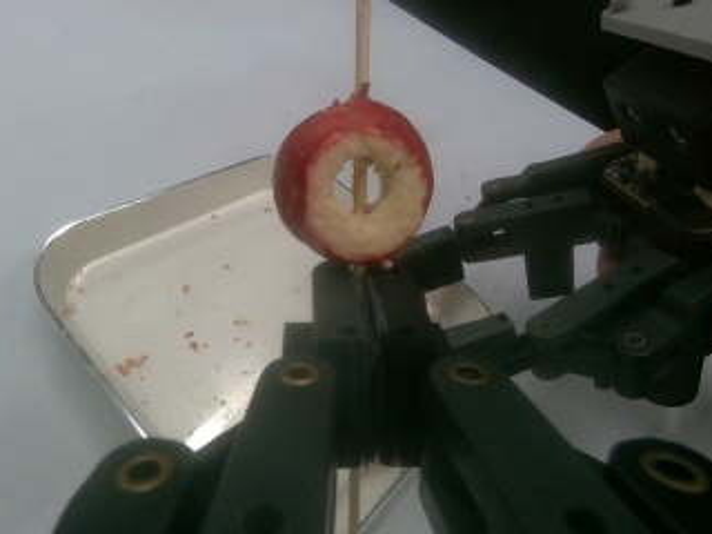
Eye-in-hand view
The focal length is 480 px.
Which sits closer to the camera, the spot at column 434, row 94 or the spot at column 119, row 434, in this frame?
The spot at column 119, row 434 is in front.

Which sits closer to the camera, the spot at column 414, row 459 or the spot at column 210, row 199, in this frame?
The spot at column 414, row 459 is in front.

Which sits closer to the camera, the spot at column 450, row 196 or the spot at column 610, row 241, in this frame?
The spot at column 610, row 241 is in front.

